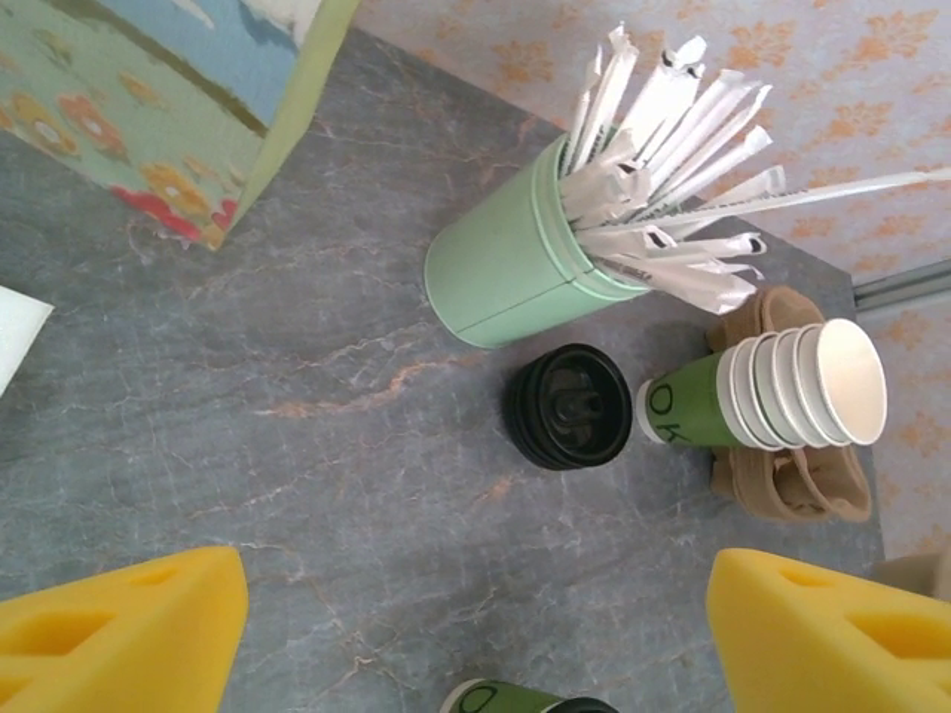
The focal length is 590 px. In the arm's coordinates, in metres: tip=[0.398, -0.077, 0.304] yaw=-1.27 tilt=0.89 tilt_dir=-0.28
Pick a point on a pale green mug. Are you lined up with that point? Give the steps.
Pale green mug: at (514, 274)
Spot straight below the gripper: (197, 529)
Offset right in the image ≈ 0.152 m
Offset up in the image ≈ 0.150 m
Image right, in the arm's axes = (cos(yaw), sin(yaw)) = (cos(-1.27), sin(-1.27)) = (0.296, -0.955)
Image up, in the arm's axes = (-sin(yaw), cos(yaw)) = (0.955, 0.296)
Move = offset right · image right + offset up · image up = 0.152 · (0.296, -0.955) + 0.150 · (0.955, 0.296) = (0.188, -0.101) m
Target = tip + move = (0.398, -0.077) + (0.188, -0.101) = (0.586, -0.178) m
Length of the move = √(0.188² + (-0.101)²) = 0.213 m
Lined up (within 0.02 m)? 0.213 ≥ 0.02, so no
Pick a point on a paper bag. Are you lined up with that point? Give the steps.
Paper bag: at (149, 89)
Spot straight below the gripper: (197, 529)
Offset right in the image ≈ -0.055 m
Offset up in the image ≈ 0.191 m
Image right, in the arm's axes = (cos(yaw), sin(yaw)) = (cos(-1.27), sin(-1.27)) = (0.296, -0.955)
Image up, in the arm's axes = (-sin(yaw), cos(yaw)) = (0.955, 0.296)
Move = offset right · image right + offset up · image up = -0.055 · (0.296, -0.955) + 0.191 · (0.955, 0.296) = (0.166, 0.109) m
Target = tip + move = (0.398, -0.077) + (0.166, 0.109) = (0.564, 0.032) m
Length of the move = √(0.166² + 0.109²) = 0.199 m
Lined up (within 0.02 m)? 0.199 ≥ 0.02, so no
